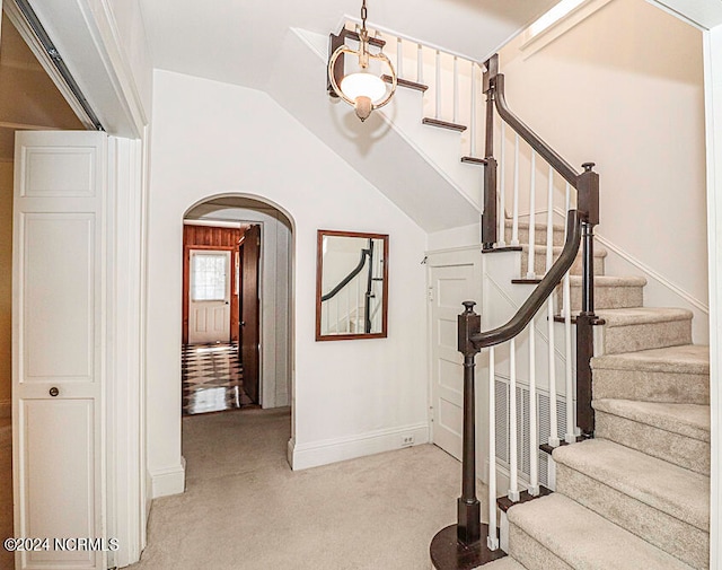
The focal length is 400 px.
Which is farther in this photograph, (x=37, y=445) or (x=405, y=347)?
(x=405, y=347)

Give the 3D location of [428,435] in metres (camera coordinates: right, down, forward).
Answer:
(0.58, 1.30, 3.49)

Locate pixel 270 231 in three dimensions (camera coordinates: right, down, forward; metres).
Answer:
(-1.06, -0.62, 4.69)

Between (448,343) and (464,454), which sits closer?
(464,454)

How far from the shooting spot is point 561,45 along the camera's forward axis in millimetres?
3291

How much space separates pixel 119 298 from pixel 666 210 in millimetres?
3294

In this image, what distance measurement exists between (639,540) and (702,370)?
843mm

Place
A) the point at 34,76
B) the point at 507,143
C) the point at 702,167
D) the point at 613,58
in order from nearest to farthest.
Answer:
the point at 34,76
the point at 702,167
the point at 613,58
the point at 507,143

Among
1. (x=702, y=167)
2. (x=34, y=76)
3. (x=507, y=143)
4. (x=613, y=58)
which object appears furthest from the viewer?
(x=507, y=143)

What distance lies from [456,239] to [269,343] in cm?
257

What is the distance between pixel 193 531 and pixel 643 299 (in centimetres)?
319

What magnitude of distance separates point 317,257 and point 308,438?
1.38m

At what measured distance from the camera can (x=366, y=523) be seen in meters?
2.34

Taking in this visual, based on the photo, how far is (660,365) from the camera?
1.94 m

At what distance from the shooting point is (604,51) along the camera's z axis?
116 inches

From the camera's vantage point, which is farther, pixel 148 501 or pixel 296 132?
pixel 296 132

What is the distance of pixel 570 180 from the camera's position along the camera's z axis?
7.00 feet

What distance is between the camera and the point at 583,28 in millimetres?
3104

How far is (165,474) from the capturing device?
2645 millimetres

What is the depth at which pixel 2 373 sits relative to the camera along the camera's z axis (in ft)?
9.81

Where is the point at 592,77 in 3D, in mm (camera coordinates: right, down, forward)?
(1752, -1569, 3039)

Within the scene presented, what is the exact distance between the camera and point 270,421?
409cm

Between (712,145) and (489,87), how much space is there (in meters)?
1.84
